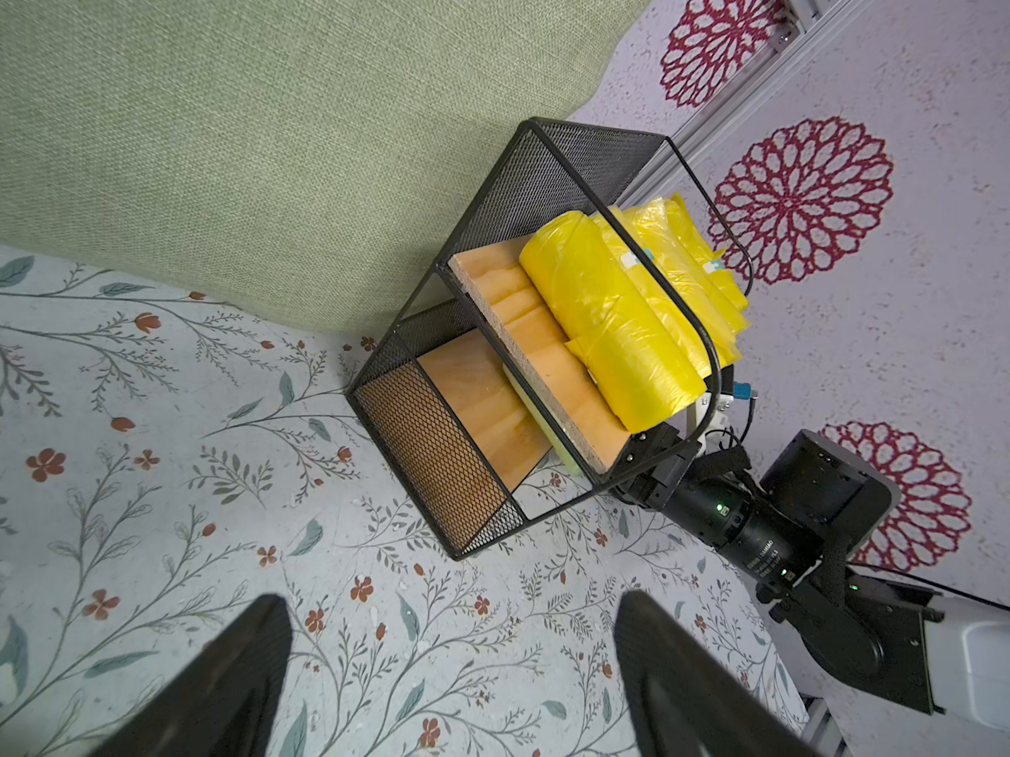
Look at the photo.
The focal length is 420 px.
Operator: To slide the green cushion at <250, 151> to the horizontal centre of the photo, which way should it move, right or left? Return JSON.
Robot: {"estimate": "right"}
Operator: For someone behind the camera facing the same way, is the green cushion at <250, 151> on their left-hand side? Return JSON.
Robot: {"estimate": "yes"}
